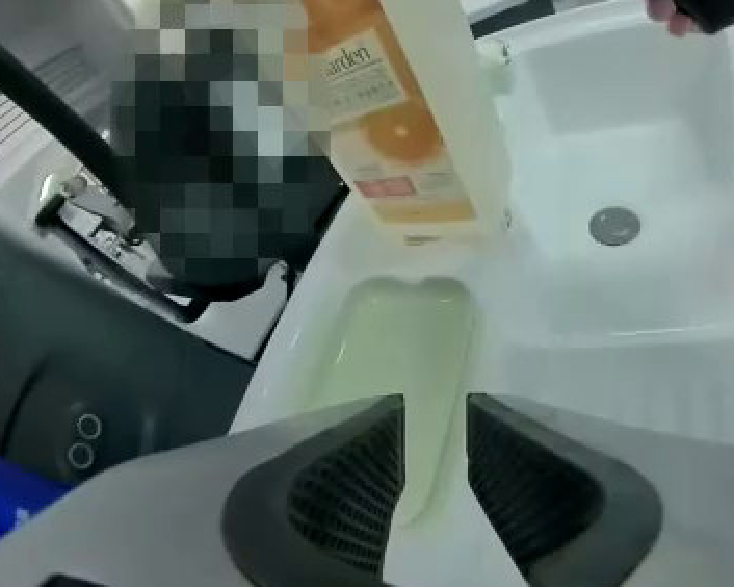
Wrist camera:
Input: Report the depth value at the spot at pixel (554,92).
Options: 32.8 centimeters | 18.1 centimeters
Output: 32.8 centimeters
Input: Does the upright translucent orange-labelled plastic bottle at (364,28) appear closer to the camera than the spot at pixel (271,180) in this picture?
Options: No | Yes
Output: Yes
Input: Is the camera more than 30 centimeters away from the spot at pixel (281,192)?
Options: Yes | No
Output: Yes
